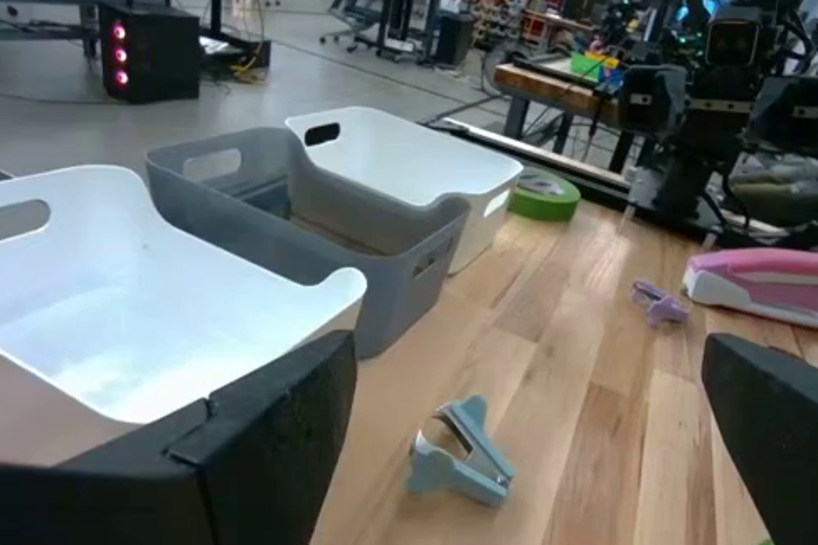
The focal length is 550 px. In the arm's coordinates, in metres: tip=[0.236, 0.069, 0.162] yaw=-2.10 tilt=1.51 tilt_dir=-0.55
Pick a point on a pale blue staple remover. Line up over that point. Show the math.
Pale blue staple remover: at (477, 476)
Going straight down, the gripper lands: below the picture
Error right in the picture ~ 0.020 m
Error up in the picture ~ 0.117 m
Picture right, in the arm's axes = (cos(yaw), sin(yaw)) = (cos(-2.10), sin(-2.10)) = (-0.505, -0.863)
Picture up, in the arm's axes = (-sin(yaw), cos(yaw)) = (0.863, -0.505)
Move = error right * picture right + error up * picture up = 0.020 * (-0.505, -0.863) + 0.117 * (0.863, -0.505) = (0.091, -0.076) m
Goal = tip + move = (0.236, 0.069) + (0.091, -0.076) = (0.327, -0.007) m
Length of the move = sqrt(0.091**2 + (-0.076)**2) = 0.119 m
Already lined up (within 0.02 m)? 0.119 >= 0.02, so no
